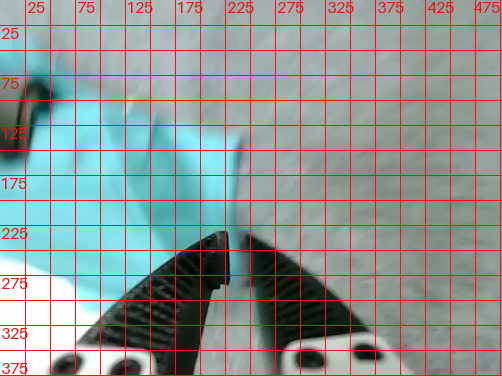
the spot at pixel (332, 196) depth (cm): 23.0
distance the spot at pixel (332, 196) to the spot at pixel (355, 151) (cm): 3.2
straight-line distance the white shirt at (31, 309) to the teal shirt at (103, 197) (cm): 9.0
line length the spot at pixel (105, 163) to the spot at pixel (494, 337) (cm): 27.6
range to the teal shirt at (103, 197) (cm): 22.5
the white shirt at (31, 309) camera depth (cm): 23.4
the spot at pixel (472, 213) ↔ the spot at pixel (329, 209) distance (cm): 9.1
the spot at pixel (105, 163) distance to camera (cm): 22.6
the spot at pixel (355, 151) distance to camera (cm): 23.0
